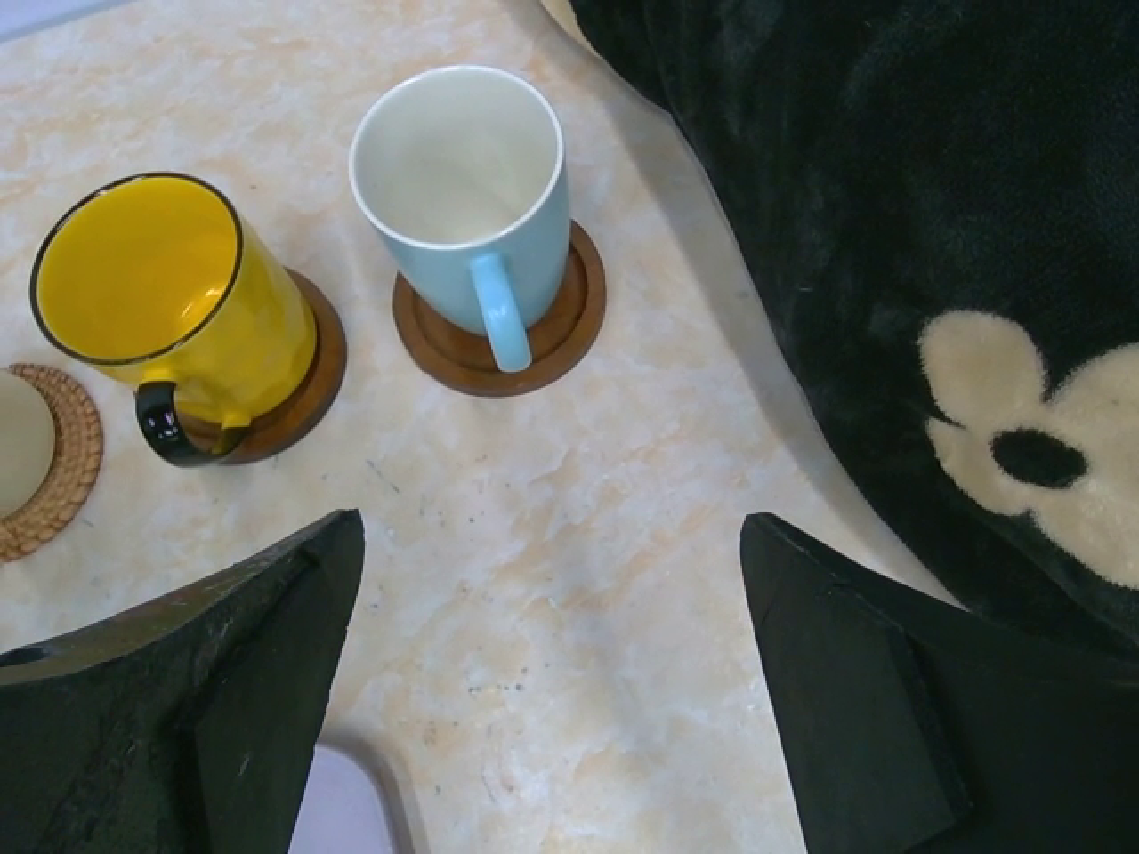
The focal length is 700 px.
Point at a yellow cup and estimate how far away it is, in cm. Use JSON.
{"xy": [161, 289], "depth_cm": 33.0}
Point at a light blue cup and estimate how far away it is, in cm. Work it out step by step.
Pixel: (456, 161)
Opposite edges: (407, 81), (550, 304)
Apparent span = sqrt((550 - 407)^2 + (304 - 81)^2) = 265 px
Actual span ≈ 10.7 cm
Depth = focal length * actual span / apparent span = 700 * 10.7 / 265 = 28.3 cm
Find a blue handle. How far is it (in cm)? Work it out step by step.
Pixel: (488, 271)
Opposite edges: (484, 254), (517, 371)
Apparent span = sqrt((517 - 484)^2 + (371 - 254)^2) = 122 px
Actual span ≈ 4.4 cm
Depth = focal length * actual span / apparent span = 700 * 4.4 / 122 = 25.2 cm
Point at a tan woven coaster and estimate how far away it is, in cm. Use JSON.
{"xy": [68, 481], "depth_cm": 34.8}
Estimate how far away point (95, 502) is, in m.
0.35
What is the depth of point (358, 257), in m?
0.38
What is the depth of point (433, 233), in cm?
32.0
